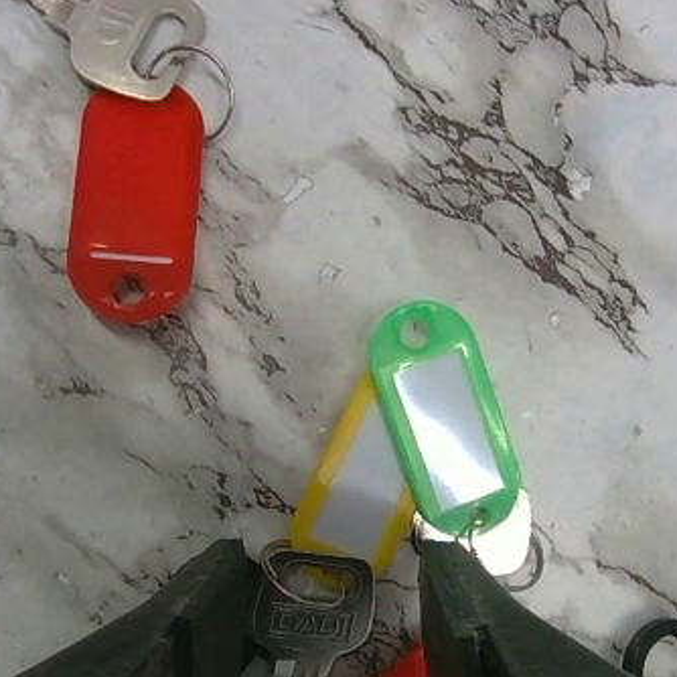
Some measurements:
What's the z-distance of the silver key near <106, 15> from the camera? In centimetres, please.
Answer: 14.7
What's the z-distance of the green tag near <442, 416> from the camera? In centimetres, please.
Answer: 15.9
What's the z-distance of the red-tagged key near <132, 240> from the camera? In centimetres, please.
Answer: 14.2
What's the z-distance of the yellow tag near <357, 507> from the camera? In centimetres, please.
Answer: 16.0
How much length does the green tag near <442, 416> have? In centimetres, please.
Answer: 4.7
